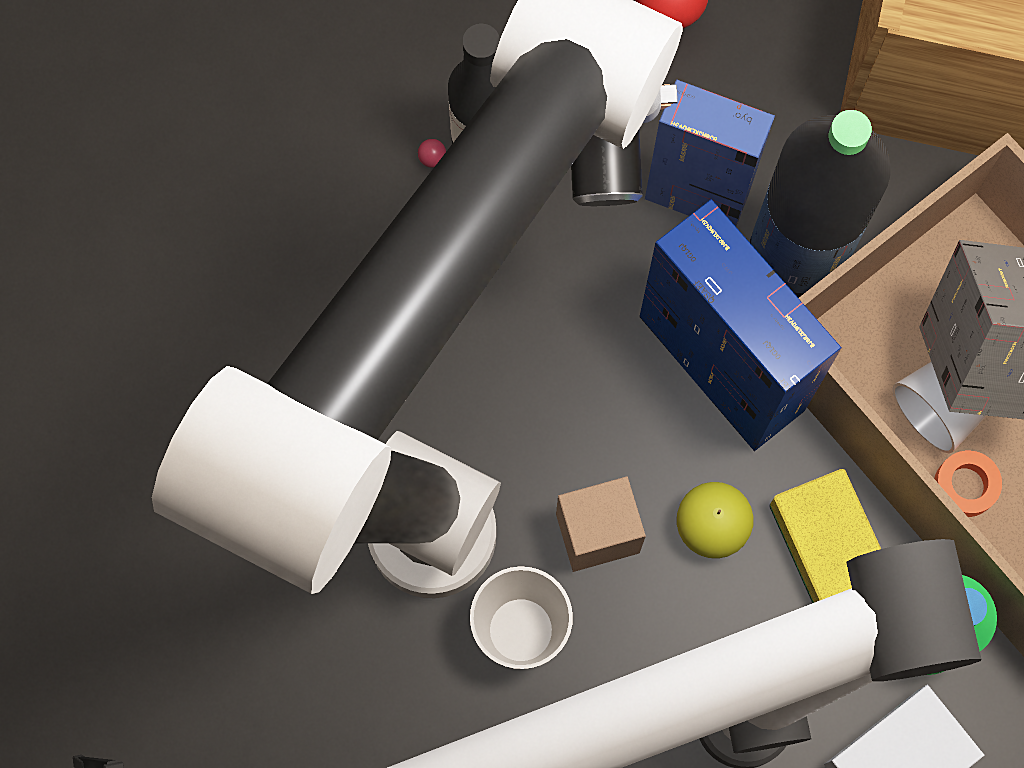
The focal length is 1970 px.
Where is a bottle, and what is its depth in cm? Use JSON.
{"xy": [821, 198], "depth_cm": 153.6}
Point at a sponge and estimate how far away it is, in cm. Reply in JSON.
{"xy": [824, 531], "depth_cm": 168.2}
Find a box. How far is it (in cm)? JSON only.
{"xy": [706, 152], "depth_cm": 164.3}
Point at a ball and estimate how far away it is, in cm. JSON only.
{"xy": [431, 152], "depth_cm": 178.3}
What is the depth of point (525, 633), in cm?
169.2
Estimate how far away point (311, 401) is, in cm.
100.2
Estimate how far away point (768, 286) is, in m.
1.560
